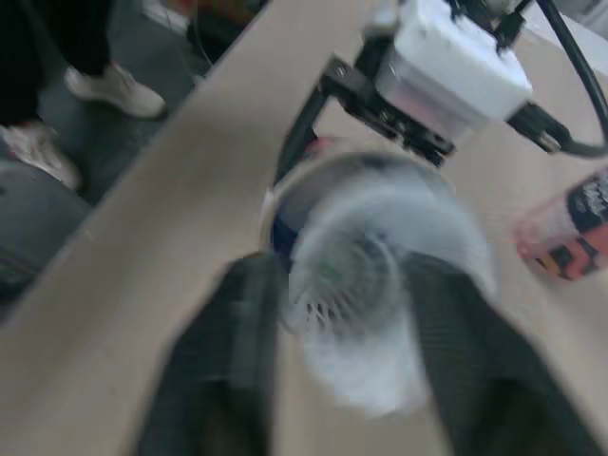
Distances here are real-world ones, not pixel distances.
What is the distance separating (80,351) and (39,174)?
24.9 cm

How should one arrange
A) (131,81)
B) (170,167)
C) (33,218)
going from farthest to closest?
(131,81) → (33,218) → (170,167)

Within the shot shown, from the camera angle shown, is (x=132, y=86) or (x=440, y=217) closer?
(x=440, y=217)

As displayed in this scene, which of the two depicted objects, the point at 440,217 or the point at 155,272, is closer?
the point at 440,217

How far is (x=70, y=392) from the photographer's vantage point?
0.163 meters

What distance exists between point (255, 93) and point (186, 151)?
7.6 centimetres

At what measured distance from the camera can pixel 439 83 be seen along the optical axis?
12.0cm

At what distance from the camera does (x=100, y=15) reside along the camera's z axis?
2.847ft

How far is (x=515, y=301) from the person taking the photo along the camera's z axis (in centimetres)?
26.5

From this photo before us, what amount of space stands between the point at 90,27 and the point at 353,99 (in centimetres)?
99.0

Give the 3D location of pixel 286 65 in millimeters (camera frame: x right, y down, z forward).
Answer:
(-14, -135, 301)

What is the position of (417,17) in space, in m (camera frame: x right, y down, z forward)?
(0.033, -0.062, 0.107)

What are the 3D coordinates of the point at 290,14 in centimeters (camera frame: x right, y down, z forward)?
(-1.3, -19.6, 33.4)

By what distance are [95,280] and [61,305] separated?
18 millimetres

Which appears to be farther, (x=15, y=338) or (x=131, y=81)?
(x=131, y=81)

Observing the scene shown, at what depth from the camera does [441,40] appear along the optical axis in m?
0.108

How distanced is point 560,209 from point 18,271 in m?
0.457

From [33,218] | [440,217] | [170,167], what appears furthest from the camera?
[33,218]

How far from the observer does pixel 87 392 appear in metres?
0.164

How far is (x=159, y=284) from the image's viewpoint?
0.638 ft

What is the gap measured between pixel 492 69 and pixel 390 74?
32 millimetres

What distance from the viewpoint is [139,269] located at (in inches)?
7.69

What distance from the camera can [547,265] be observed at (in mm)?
286
